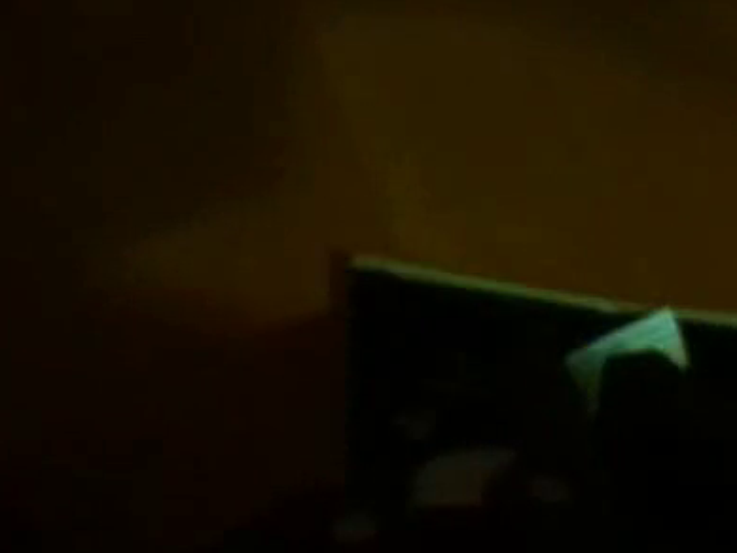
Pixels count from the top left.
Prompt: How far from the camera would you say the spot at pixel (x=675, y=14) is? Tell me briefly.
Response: Estimated at 17.1 centimeters.

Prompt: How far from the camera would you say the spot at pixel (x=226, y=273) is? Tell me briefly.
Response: Estimated at 20.9 centimeters.

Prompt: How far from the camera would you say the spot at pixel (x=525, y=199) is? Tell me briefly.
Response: Estimated at 18.6 centimeters.

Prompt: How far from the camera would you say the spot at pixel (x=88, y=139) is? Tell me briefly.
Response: Estimated at 21.0 centimeters.

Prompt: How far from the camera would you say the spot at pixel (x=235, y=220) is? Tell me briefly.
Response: Estimated at 20.5 centimeters.

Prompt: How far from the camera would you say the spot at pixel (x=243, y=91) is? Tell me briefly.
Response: Estimated at 19.7 centimeters.

